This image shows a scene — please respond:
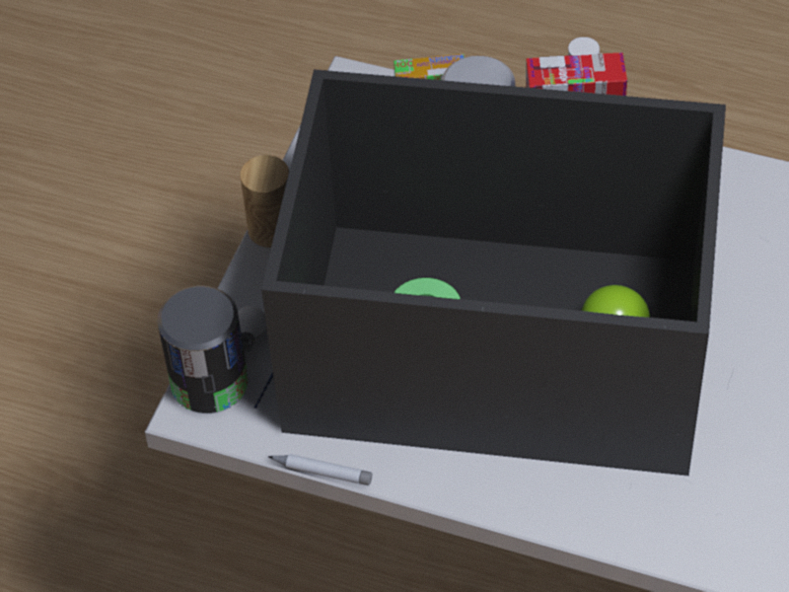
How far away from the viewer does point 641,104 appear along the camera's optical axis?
6.215 ft

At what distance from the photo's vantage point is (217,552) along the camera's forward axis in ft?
8.709

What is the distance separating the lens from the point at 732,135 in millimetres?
3052

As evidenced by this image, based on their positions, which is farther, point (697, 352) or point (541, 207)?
point (541, 207)

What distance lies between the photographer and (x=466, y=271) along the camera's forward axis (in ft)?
6.756

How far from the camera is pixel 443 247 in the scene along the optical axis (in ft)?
6.822

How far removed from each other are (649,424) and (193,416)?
0.432 metres

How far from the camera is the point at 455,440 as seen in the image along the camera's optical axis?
1921 millimetres

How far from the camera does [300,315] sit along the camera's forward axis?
70.90 inches

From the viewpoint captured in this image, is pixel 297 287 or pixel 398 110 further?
pixel 398 110

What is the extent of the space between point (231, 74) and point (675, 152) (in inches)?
52.85

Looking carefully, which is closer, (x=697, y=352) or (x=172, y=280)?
(x=697, y=352)

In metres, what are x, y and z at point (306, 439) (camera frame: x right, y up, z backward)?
(-0.082, -0.134, -1.949)

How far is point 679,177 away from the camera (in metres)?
1.962

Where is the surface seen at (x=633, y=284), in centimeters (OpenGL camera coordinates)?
(23.4, 1.1, -204.2)

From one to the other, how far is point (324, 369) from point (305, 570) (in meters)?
0.824

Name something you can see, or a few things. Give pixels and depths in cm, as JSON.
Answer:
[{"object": "can", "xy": [203, 349], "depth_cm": 188.5}, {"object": "cylinder", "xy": [263, 195], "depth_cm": 202.6}]

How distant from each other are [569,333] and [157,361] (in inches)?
46.32
